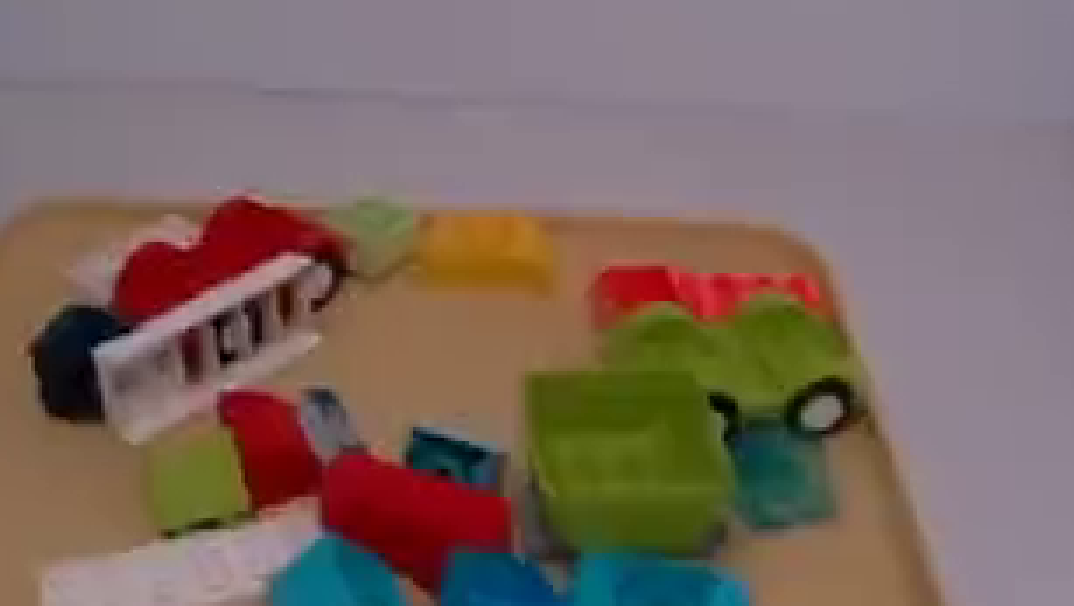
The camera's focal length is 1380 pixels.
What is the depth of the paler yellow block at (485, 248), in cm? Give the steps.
Physical span ~ 5.7 cm
Edge pixels: (421, 245), (551, 253)
Span in the image = sqrt((551 - 421)**2 + (253 - 245)**2) = 130 px
Distance = focal length * physical span / span in the image = 1380 * 5.7 / 130 = 60.5 cm
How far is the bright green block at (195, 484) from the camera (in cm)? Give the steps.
Physical span ~ 3.6 cm
Edge pixels: (182, 429), (206, 528)
Span in the image = sqrt((206 - 182)**2 + (528 - 429)**2) = 102 px
Distance = focal length * physical span / span in the image = 1380 * 3.6 / 102 = 48.7 cm
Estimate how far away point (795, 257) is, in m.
0.631
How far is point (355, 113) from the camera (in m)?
0.750
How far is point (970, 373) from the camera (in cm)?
57.2
